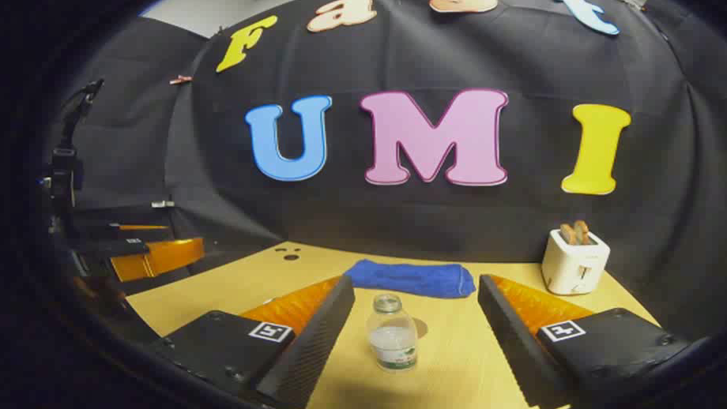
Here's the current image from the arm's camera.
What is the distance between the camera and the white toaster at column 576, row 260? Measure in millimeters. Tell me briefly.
Depth: 385mm.
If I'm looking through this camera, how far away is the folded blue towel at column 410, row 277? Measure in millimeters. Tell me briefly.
The depth is 651mm.
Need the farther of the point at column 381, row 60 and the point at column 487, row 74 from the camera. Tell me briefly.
The point at column 381, row 60 is further away.
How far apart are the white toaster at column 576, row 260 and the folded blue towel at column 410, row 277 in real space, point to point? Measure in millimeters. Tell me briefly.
Close to 427mm.
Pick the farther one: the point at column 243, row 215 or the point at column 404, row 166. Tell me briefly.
The point at column 243, row 215 is deeper.
